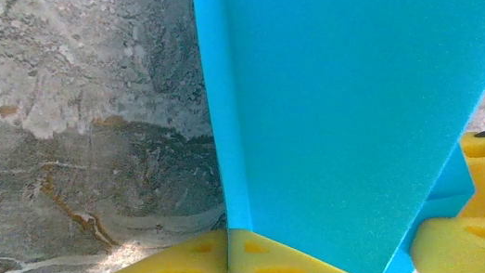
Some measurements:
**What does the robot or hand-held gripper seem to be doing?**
Holding or reaching for an object

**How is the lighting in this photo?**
Fairly dim, with a bright reflection near the bottom

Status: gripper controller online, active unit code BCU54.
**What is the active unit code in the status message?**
The active unit code is BCU54.

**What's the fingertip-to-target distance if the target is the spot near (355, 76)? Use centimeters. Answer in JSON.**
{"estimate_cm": 5.3}

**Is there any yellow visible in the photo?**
Yes, there is yellow along the bottom and right edges.

